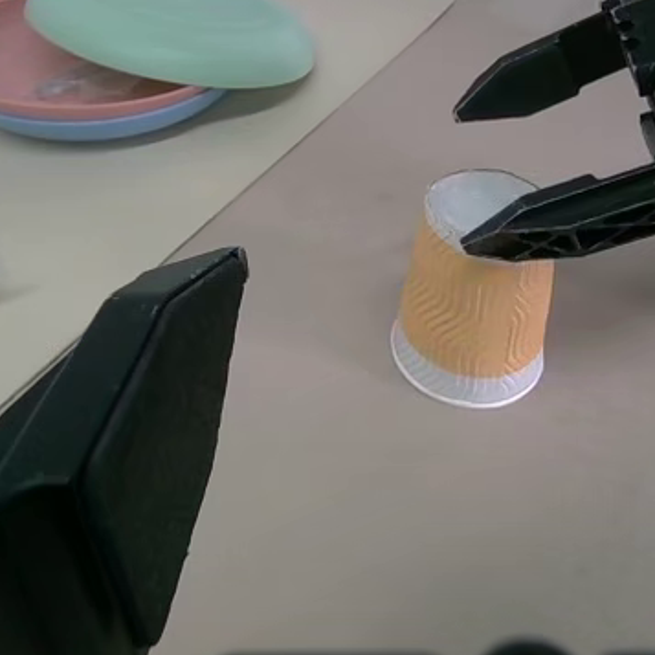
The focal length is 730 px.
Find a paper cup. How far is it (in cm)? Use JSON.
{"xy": [472, 318], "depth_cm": 29.1}
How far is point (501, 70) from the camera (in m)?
0.288
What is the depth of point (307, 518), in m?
0.270
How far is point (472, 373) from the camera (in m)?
0.308
